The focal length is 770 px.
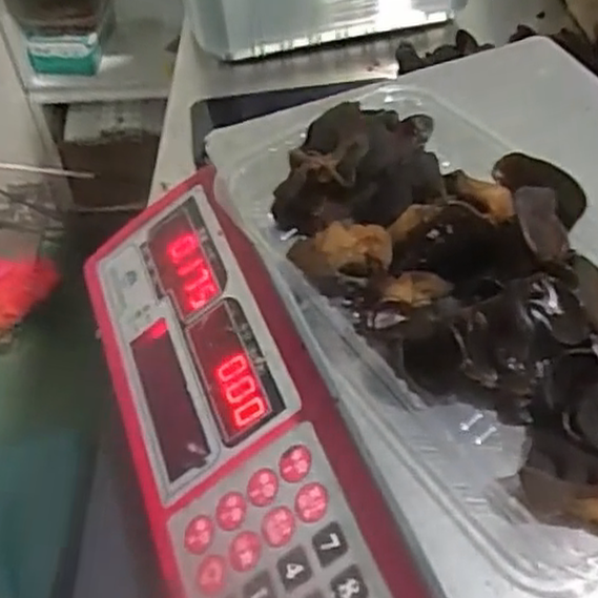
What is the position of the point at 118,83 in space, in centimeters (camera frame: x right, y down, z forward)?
(-31.2, -37.2, 131.4)

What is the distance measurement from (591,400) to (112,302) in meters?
0.264

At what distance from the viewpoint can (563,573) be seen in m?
0.256

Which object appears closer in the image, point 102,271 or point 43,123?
point 102,271

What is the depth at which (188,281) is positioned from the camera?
0.406 meters

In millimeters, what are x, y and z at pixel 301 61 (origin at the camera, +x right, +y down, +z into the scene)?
(1, -203, 639)

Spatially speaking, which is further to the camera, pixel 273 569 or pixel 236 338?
pixel 236 338

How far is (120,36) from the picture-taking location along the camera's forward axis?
1.326m

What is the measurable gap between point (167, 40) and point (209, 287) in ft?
3.337

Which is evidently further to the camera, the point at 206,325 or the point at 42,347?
the point at 42,347

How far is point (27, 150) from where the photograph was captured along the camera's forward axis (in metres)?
1.436

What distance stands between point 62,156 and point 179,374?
1.159 m

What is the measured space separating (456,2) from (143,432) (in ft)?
1.381

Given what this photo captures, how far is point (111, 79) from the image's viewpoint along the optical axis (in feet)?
4.377

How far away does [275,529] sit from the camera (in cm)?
32.1

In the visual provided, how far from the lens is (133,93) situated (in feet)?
4.346

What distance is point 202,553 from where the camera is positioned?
33.5cm

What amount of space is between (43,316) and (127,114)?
1.294 feet

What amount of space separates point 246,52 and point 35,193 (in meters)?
0.961

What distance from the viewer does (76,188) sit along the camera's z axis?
4.782ft

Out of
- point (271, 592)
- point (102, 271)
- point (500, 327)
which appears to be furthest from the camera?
point (102, 271)

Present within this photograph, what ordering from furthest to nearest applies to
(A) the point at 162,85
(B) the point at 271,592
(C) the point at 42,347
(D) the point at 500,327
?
(C) the point at 42,347 > (A) the point at 162,85 > (B) the point at 271,592 > (D) the point at 500,327

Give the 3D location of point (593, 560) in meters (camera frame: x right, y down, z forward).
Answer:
(0.096, 0.085, 0.256)
